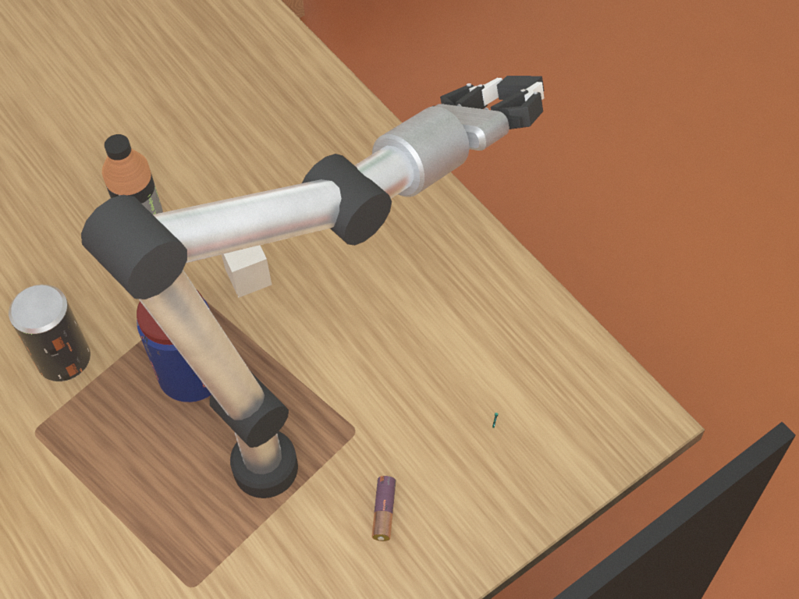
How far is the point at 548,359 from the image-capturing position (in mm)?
1476

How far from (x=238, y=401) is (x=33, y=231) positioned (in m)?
0.54

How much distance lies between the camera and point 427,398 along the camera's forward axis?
4.760 feet

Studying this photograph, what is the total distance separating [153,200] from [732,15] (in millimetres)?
1608

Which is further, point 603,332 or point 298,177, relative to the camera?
point 298,177

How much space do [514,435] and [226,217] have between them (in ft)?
1.84

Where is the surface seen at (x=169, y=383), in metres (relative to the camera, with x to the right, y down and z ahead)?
(-0.266, 0.097, 1.415)

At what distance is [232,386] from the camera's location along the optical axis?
1.17 metres

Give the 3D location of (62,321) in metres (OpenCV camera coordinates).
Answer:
(-0.382, 0.025, 1.385)

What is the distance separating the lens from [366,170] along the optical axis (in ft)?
3.57

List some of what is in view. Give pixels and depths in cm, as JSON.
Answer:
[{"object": "can", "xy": [50, 332], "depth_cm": 138.1}]

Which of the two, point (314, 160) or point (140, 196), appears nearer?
point (140, 196)

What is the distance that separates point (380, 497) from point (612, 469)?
0.878 feet

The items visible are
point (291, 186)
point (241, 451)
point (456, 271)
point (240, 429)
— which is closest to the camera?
point (291, 186)

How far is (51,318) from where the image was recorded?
137.8 centimetres

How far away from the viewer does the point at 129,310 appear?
1.53 meters

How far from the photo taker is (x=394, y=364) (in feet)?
4.84

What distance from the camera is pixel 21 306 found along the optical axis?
4.552 feet
